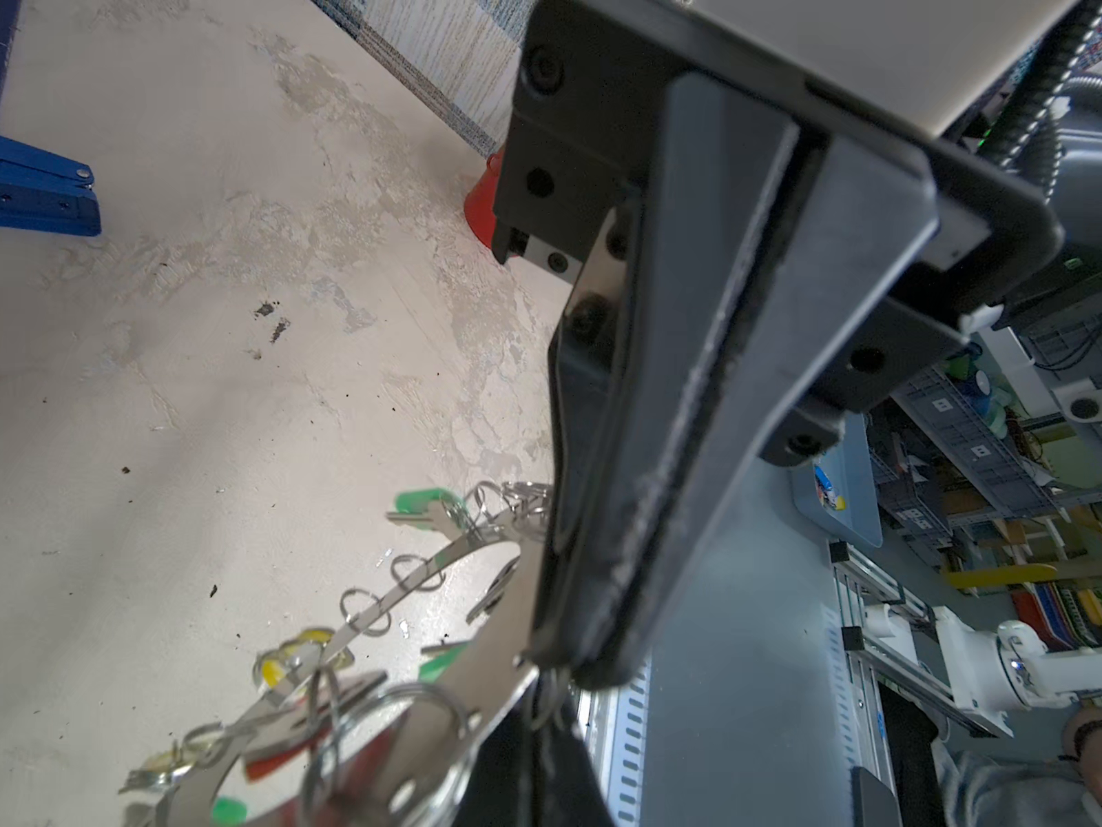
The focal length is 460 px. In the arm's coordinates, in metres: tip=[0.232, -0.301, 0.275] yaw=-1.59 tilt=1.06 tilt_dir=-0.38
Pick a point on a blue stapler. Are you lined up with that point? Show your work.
Blue stapler: pixel (1, 187)
Going straight down, the gripper lands at: (294, 665)
Offset right in the picture ≈ -0.217 m
Offset up in the picture ≈ 0.236 m
Picture right, in the arm's axes = (cos(yaw), sin(yaw)) = (cos(-1.59), sin(-1.59)) = (-0.019, -1.000)
Picture up, in the arm's axes = (-sin(yaw), cos(yaw)) = (1.000, -0.019)
Move = offset right · picture right + offset up · picture up = -0.217 · (-0.019, -1.000) + 0.236 · (1.000, -0.019) = (0.240, 0.213) m
Goal = tip + move = (0.232, -0.301) + (0.240, 0.213) = (0.472, -0.088) m
Distance to move = √(0.240² + 0.213²) = 0.321 m
Lined up (within 0.02 m)? 0.321 ≥ 0.02, so no
